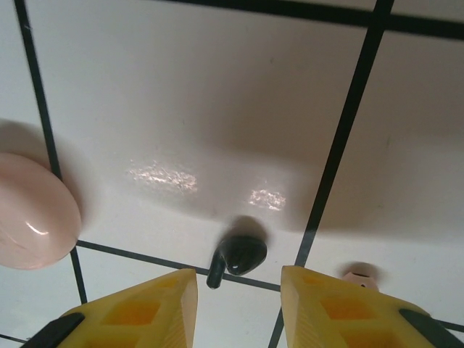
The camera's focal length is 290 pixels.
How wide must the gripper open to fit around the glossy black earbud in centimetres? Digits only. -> 1.5
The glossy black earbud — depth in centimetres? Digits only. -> 10.3
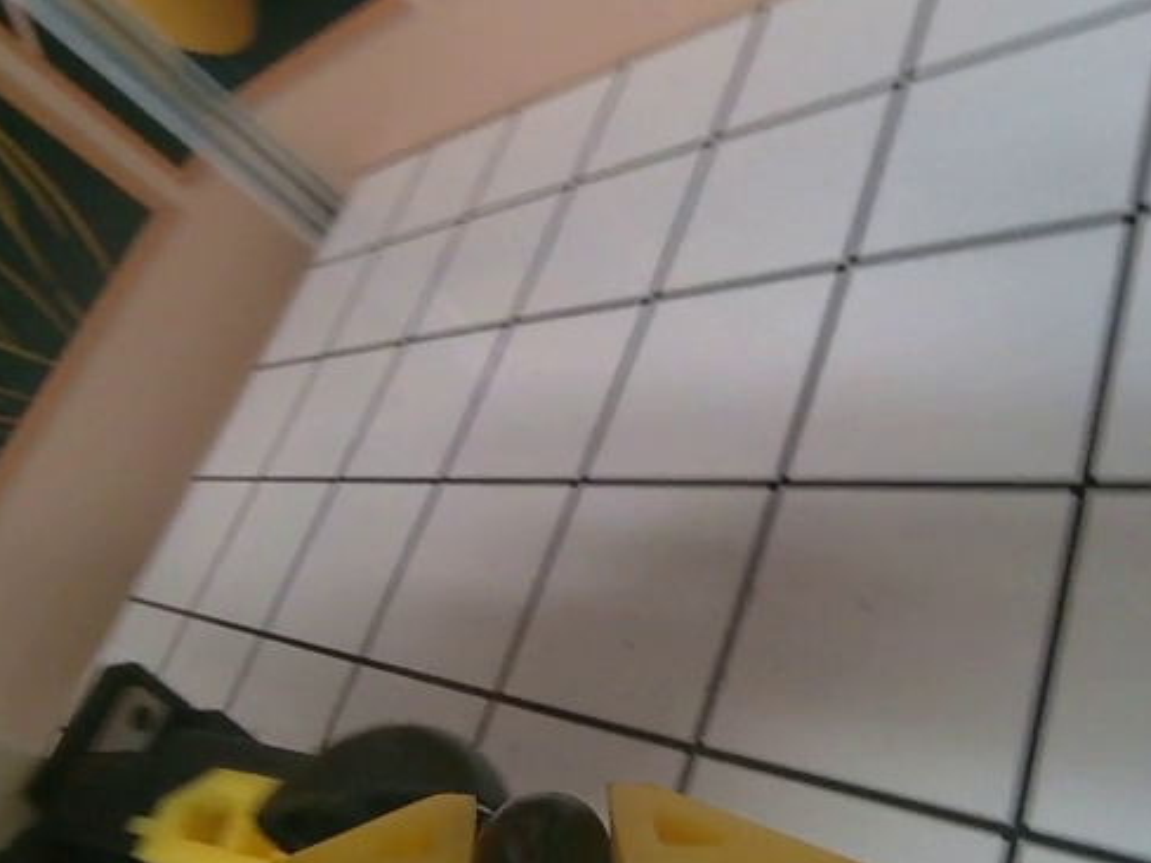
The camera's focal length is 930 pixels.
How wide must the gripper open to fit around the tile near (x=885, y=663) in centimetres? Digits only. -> 9.0
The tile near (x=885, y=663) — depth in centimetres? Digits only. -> 27.8
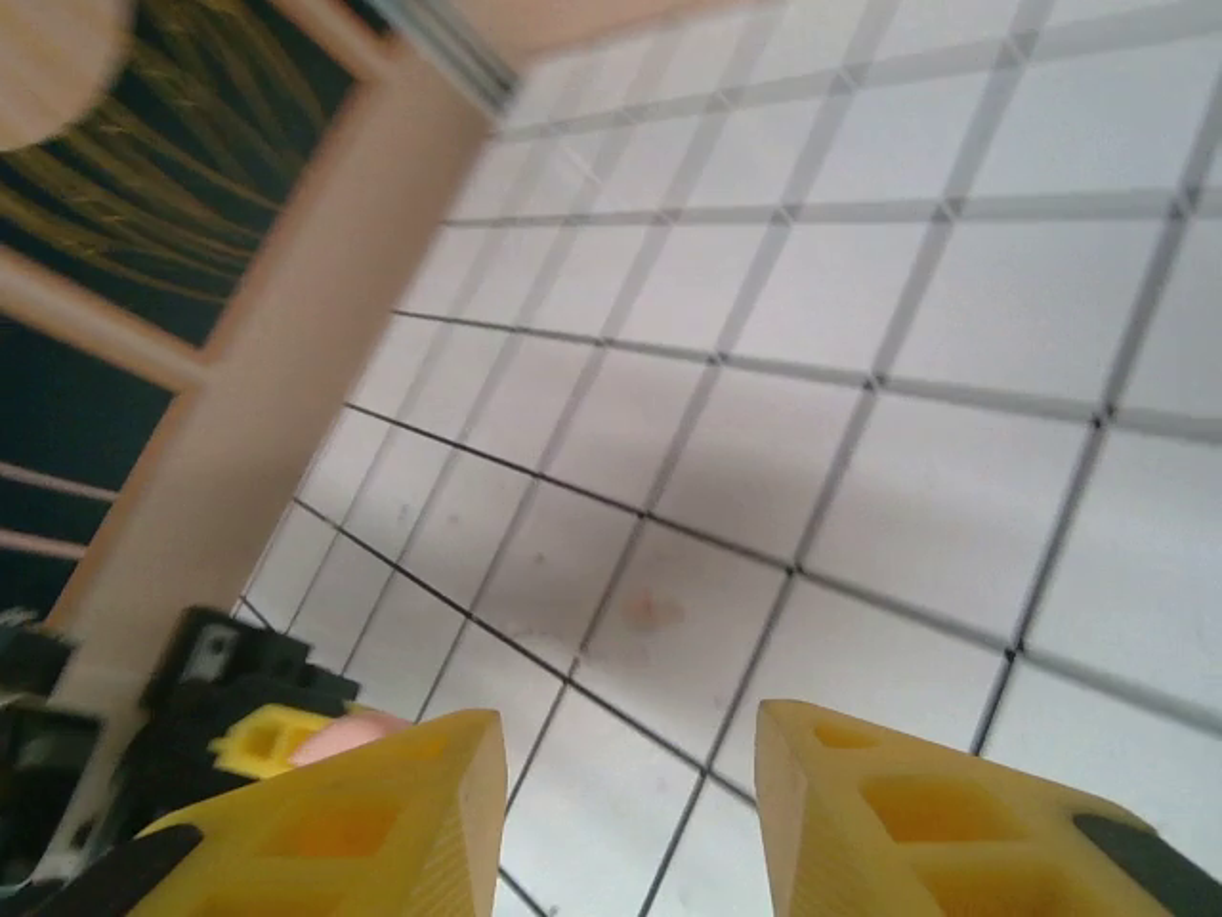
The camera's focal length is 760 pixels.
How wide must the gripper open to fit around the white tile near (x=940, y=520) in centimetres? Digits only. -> 9.0
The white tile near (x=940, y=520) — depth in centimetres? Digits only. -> 32.1
